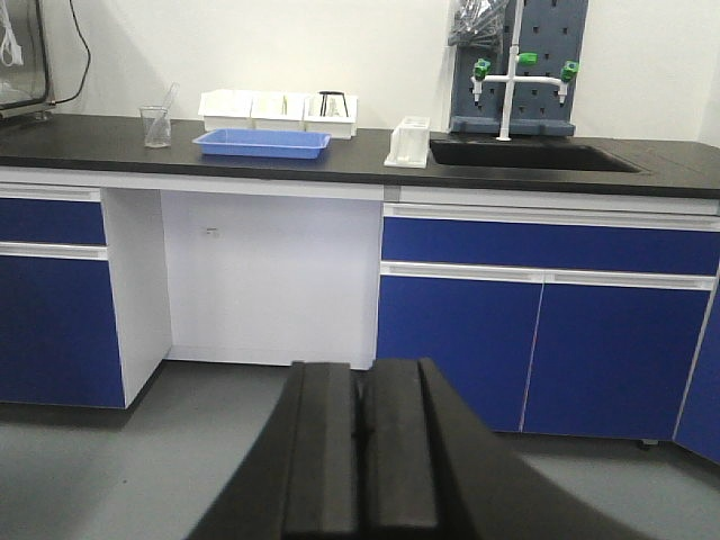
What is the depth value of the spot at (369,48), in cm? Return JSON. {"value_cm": 183.6}
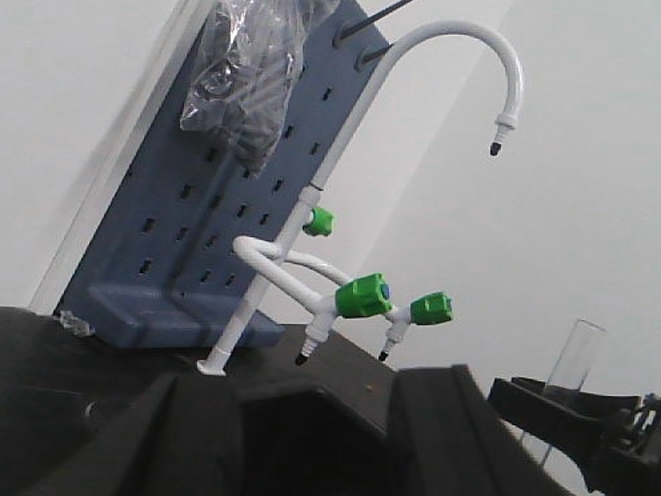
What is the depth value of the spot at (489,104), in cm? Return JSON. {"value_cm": 141.4}
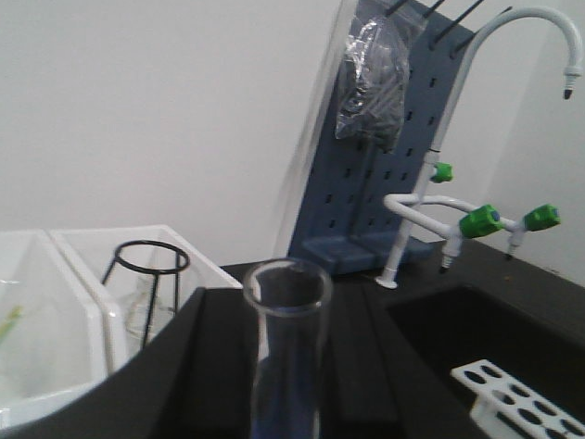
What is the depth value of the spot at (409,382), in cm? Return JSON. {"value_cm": 8.0}
